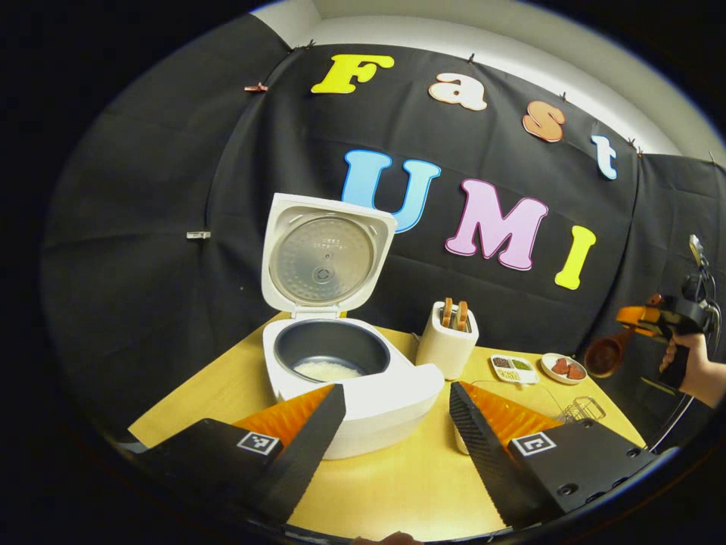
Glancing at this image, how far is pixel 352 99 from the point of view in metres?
0.689

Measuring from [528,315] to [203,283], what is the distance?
1274 mm

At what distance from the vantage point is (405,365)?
0.369 meters

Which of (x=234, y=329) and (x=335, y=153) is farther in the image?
(x=234, y=329)

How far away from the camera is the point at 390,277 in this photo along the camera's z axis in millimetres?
809

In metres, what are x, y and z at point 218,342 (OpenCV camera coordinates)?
(-0.625, 0.324, 0.853)

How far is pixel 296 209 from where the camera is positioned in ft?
1.212

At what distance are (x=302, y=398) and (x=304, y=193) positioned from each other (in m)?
0.790

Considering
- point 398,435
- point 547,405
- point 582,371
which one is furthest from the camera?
point 582,371

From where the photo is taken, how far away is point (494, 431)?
0.244 ft

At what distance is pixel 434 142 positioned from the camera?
0.696 m

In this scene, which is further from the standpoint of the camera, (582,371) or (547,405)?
(582,371)

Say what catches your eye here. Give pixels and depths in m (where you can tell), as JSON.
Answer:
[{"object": "sectioned dish", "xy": [511, 369], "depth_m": 0.581}, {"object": "white toaster", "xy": [447, 344], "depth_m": 0.512}, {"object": "white rice cooker", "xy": [379, 393], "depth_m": 0.247}, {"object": "dark wooden spoon", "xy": [604, 354]}, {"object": "small wire basket", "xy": [579, 409]}]

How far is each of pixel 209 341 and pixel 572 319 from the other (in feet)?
5.054

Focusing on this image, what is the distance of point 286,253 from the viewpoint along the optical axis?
40.4 centimetres

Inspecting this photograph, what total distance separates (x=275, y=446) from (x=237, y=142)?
3.380 ft

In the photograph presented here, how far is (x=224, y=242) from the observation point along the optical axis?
81.1cm

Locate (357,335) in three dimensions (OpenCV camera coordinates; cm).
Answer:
(-1.3, 14.2, 46.6)
